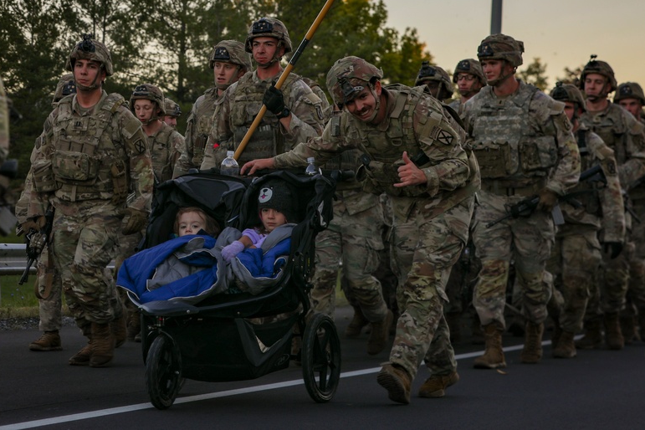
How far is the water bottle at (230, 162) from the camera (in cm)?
907.0
